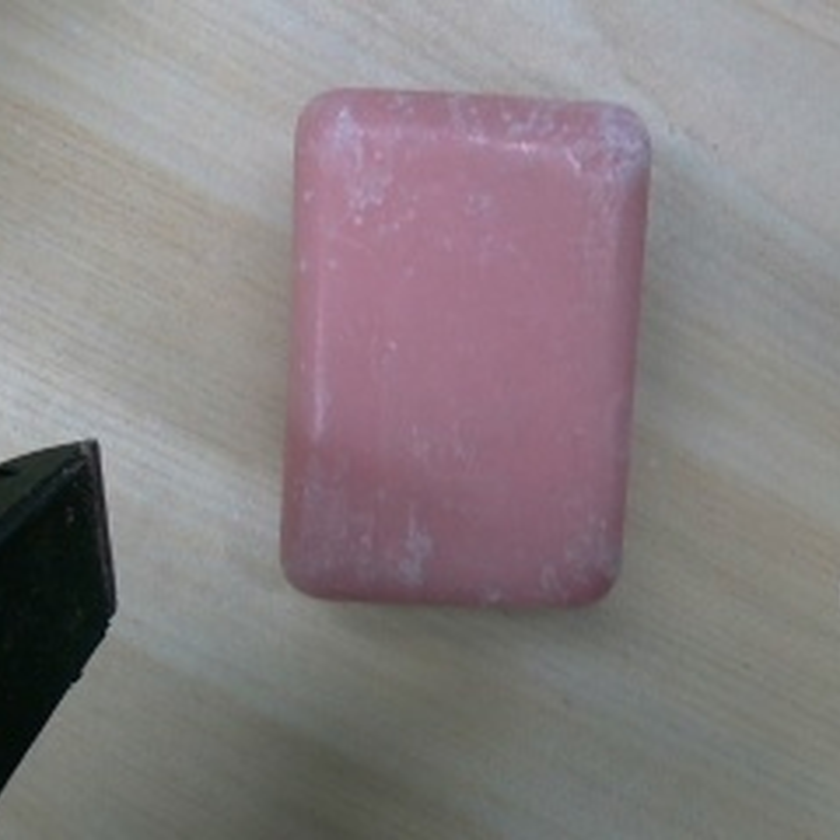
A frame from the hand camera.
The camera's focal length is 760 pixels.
Taking its longest dimension, the pink soap bar measures about 7.5 centimetres.
To grasp the pink soap bar, the gripper must open about 5.0 centimetres.
The distance from the camera to the pink soap bar is 10.9 centimetres.
